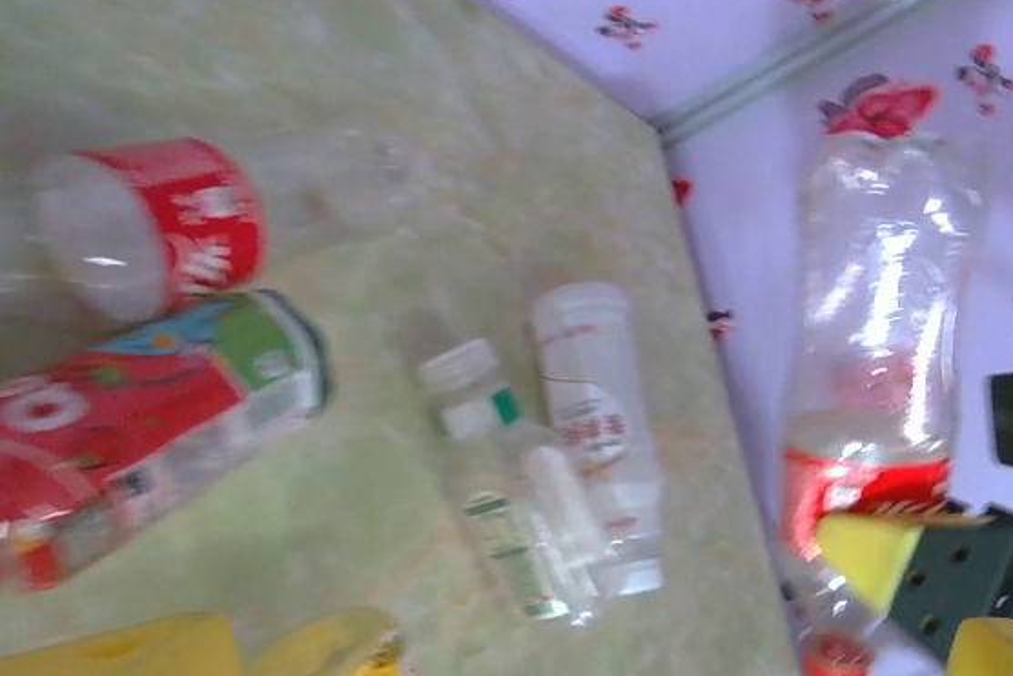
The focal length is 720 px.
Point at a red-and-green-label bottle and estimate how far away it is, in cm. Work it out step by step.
Position in the image: (155, 412)
Edge pixels: (93, 349), (185, 499)
Apparent span = sqrt((185 - 93)^2 + (499 - 349)^2) = 176 px
True span ≈ 5.6 cm
Depth = focal length * true span / apparent span = 720 * 5.6 / 176 = 22.9 cm
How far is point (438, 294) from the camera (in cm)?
44.0
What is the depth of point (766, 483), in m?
0.797
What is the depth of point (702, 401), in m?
0.701
